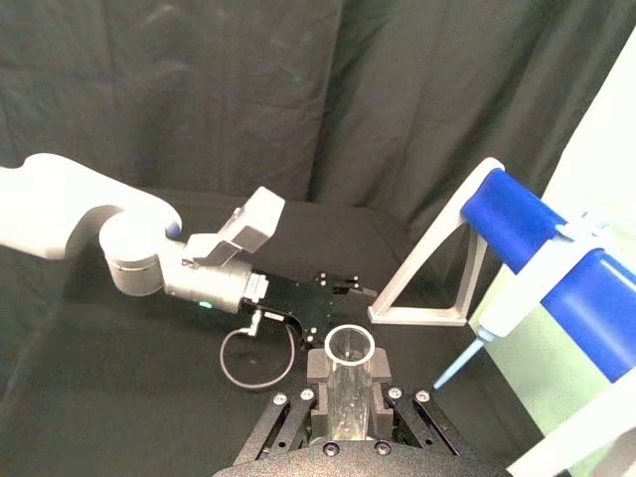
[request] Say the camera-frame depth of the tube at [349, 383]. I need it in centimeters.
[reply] The tube at [349, 383] sits about 15.6 cm away.
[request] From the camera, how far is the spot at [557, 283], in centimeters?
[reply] It's roughly 35.1 cm from the lens.
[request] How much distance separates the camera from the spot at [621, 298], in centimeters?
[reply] Depth: 30.5 cm.
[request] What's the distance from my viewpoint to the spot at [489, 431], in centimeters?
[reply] Somewhere near 47.9 cm.
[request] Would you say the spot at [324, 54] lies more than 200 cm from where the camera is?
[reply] nope
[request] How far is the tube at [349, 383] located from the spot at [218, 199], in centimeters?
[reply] Just about 68.6 cm.
